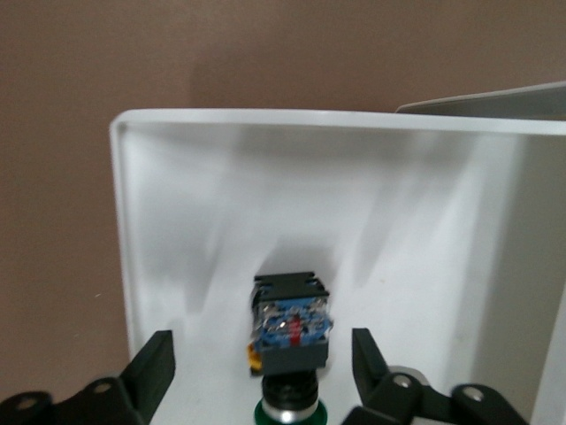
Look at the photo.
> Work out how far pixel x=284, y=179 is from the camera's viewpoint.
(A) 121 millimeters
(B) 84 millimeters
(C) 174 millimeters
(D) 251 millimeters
C
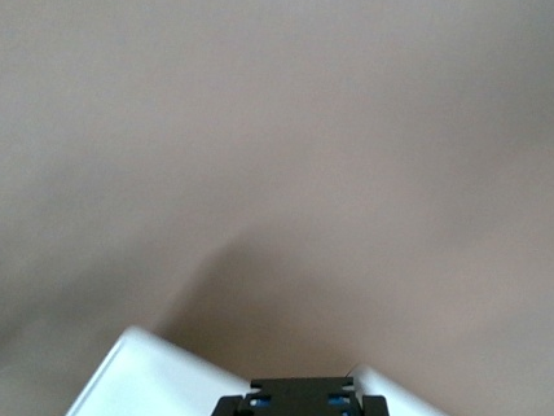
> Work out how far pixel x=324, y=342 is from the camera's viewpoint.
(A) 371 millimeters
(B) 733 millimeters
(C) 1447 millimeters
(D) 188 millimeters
A
